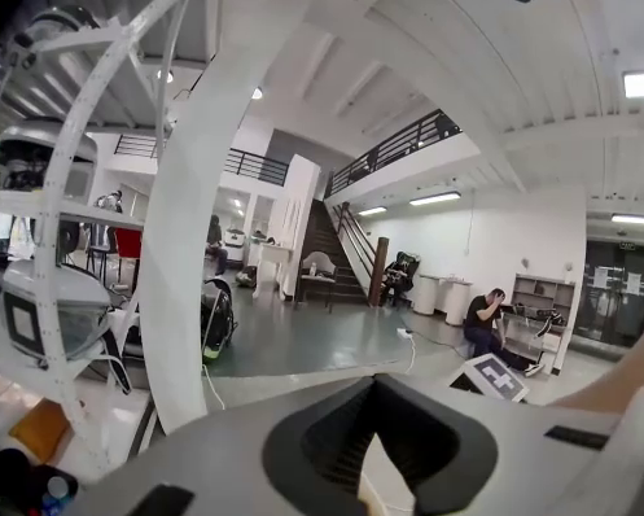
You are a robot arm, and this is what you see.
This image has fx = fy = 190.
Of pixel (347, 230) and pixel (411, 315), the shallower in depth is pixel (411, 315).
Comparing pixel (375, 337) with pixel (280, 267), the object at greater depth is pixel (280, 267).
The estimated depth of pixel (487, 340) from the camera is 1.47m.
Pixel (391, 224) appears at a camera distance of 4.67m.
